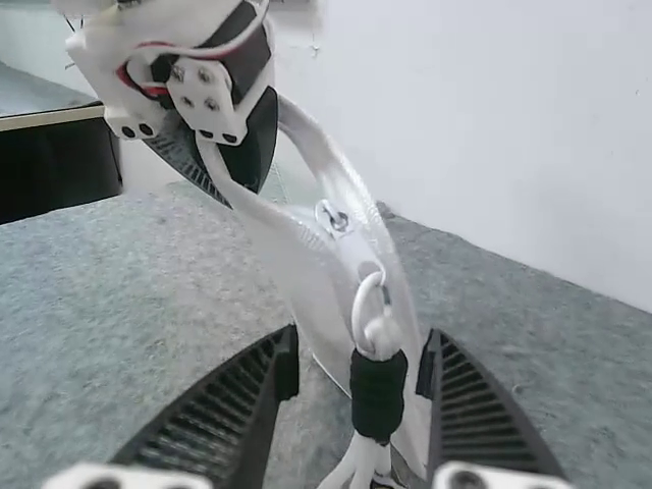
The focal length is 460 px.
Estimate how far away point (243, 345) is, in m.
0.328
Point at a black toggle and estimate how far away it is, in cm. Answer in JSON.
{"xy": [380, 393], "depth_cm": 14.7}
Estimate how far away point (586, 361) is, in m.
0.318
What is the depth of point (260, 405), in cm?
9.8
